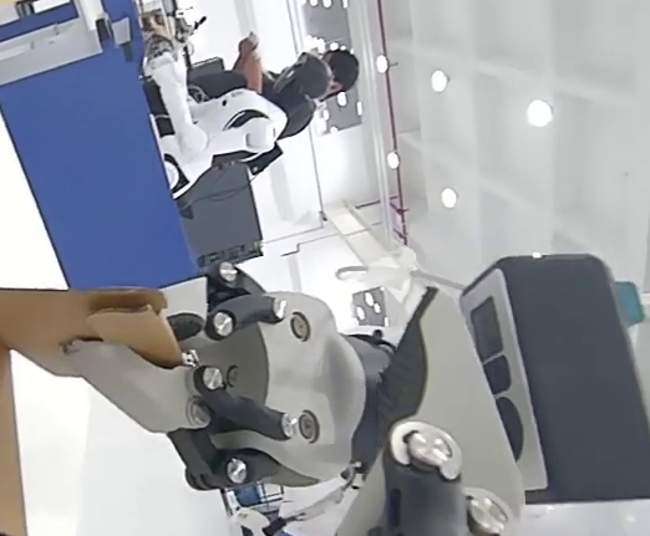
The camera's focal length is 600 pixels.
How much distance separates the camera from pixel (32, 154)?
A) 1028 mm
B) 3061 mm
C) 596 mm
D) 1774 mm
A)
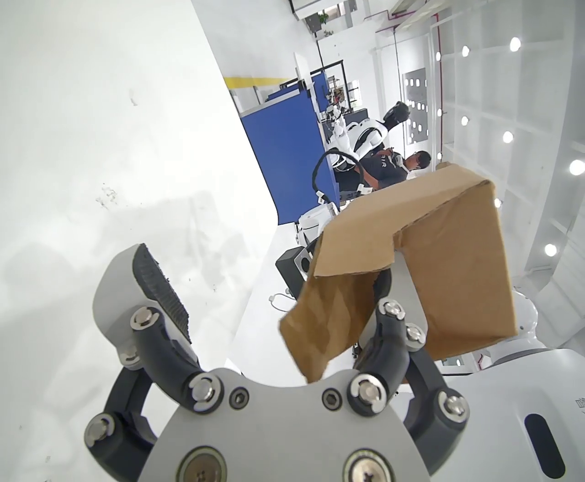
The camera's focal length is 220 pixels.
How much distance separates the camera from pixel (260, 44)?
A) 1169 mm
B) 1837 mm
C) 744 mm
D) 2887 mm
D)
